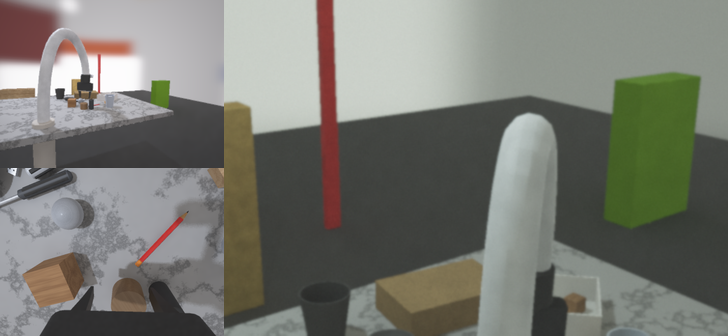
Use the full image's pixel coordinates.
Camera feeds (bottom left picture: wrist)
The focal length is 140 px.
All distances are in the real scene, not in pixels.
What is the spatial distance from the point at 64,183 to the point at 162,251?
16.5cm

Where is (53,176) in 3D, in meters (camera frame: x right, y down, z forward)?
(-0.074, -0.096, 0.171)

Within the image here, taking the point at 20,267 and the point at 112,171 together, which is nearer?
the point at 112,171

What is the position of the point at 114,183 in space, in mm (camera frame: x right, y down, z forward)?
(3, -91, 179)

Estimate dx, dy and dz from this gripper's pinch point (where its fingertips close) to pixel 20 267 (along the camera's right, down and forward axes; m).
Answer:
(-0.162, -0.019, 0.070)

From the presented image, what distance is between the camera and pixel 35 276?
168mm

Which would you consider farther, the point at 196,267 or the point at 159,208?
the point at 196,267

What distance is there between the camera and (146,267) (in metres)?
0.210

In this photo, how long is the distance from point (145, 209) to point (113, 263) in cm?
9.1

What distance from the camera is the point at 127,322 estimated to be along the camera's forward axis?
0.272 feet

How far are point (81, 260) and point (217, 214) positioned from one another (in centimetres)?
20.3

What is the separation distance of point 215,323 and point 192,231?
0.168m

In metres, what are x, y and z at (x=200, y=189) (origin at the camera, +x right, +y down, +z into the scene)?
(0.115, -0.081, 0.175)

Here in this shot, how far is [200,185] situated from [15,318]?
0.369 metres

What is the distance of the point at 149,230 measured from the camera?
0.194 m

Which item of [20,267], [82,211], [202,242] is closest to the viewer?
[82,211]

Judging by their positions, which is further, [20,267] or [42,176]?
[20,267]

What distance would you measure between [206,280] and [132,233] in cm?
13.7

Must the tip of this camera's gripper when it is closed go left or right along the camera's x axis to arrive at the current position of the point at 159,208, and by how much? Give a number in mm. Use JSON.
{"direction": "right", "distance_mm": 53}

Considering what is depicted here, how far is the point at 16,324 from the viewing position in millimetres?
258

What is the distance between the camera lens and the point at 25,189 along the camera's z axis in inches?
6.87

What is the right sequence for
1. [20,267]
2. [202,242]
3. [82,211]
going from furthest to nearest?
[20,267] → [202,242] → [82,211]

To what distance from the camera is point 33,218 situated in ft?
0.651

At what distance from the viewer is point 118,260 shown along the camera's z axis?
0.209 meters

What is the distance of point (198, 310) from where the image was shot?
0.226 m

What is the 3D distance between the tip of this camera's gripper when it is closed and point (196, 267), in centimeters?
13.0
